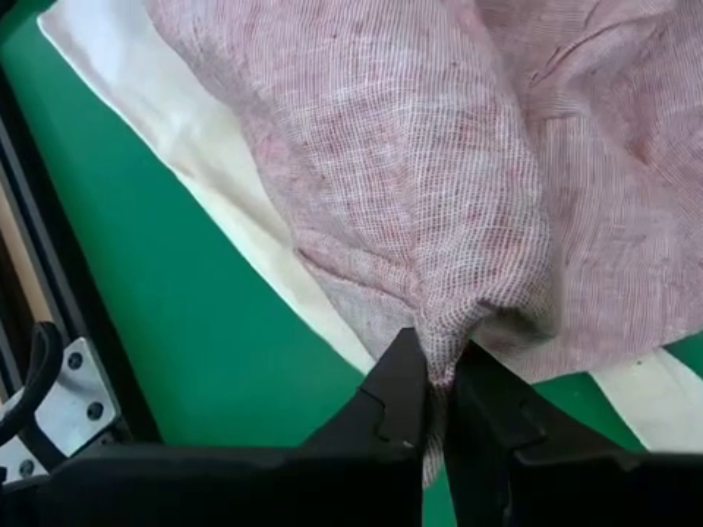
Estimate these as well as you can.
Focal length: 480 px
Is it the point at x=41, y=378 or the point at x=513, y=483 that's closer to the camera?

the point at x=513, y=483

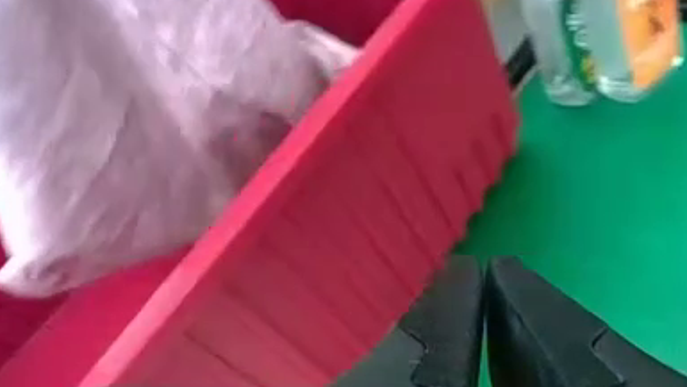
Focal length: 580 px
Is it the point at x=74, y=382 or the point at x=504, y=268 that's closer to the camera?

the point at x=504, y=268

